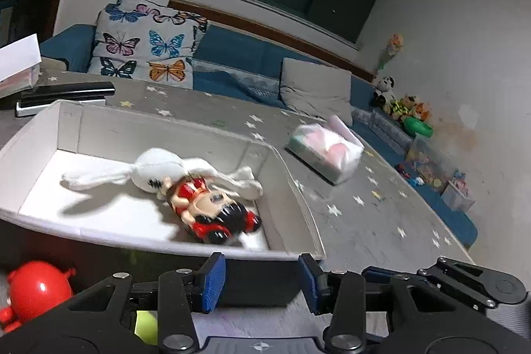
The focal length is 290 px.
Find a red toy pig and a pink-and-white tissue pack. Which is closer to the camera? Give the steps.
Red toy pig: pixel (38, 291), depth ~ 13.3 cm
Pink-and-white tissue pack: pixel (324, 150), depth ~ 50.0 cm
Depths: 13.3 < 50.0
Closer to the camera: red toy pig
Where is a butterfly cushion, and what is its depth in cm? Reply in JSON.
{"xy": [145, 46], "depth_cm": 136.3}
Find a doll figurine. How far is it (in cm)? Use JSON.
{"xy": [214, 212], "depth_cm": 25.1}
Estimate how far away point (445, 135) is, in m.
1.96
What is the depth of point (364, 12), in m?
2.68
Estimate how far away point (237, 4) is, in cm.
211.4
